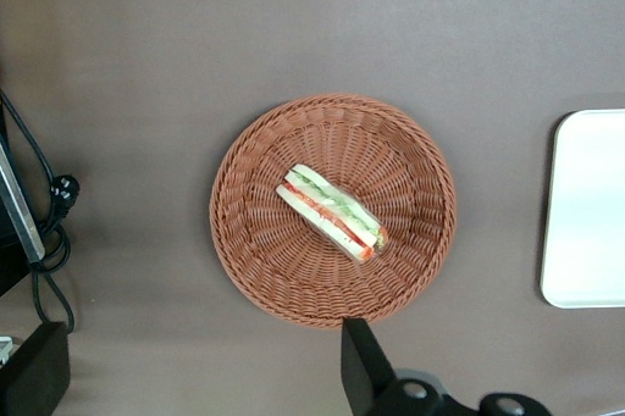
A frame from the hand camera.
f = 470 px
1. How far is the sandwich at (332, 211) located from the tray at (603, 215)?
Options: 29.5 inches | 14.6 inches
14.6 inches
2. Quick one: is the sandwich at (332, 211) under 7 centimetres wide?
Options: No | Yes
Yes
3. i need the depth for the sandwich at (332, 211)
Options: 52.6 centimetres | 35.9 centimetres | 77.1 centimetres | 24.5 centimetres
52.6 centimetres
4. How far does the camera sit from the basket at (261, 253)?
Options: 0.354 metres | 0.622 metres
0.622 metres
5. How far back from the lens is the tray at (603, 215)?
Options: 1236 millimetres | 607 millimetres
607 millimetres
